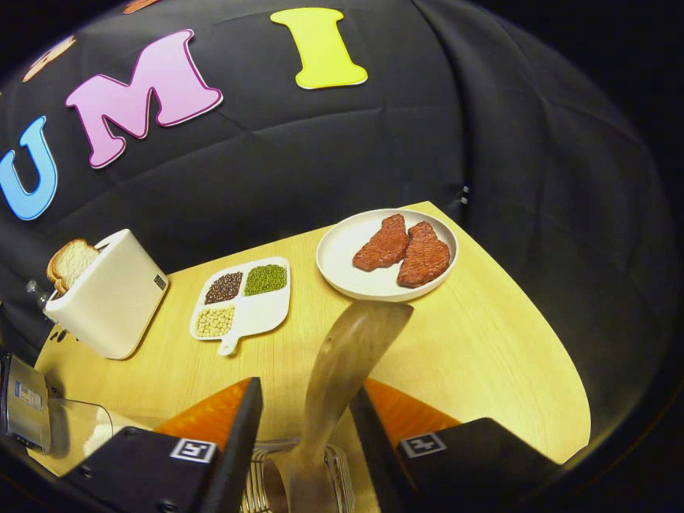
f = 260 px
The camera is separated from the spot at pixel (222, 307) by 337 mm.
The camera is separated from the spot at pixel (117, 216) by 428 mm.
The camera is separated from the pale wooden spoon at (338, 373) by 83 mm.
The camera is separated from the spot at pixel (138, 107) by 311 mm.
The camera is separated from the spot at pixel (253, 119) by 436 mm.
